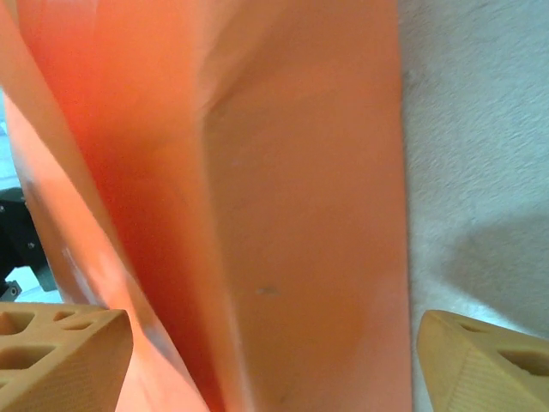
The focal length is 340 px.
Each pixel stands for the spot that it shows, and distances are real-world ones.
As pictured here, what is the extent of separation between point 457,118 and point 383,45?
1.06 inches

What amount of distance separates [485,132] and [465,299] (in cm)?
4.9

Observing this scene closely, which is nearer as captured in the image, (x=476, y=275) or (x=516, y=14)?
(x=516, y=14)

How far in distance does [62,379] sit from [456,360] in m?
0.084

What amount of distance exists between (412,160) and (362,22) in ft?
0.133

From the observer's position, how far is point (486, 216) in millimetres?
89

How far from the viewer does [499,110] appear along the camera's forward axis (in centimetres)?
8.0

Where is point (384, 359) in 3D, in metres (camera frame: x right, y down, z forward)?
(0.037, 0.052, 0.111)

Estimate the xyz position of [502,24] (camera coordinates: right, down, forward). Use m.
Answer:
(0.052, -0.040, 0.075)

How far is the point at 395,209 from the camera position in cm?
10.2

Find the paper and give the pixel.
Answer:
[300,215]

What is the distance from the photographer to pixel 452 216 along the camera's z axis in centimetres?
9.6

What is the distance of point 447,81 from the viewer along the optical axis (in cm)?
8.6

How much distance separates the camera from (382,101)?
0.091m

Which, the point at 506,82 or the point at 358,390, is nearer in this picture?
the point at 506,82

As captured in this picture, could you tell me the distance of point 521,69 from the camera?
7.5 cm

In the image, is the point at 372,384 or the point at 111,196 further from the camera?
the point at 372,384

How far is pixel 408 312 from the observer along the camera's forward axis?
0.374 ft
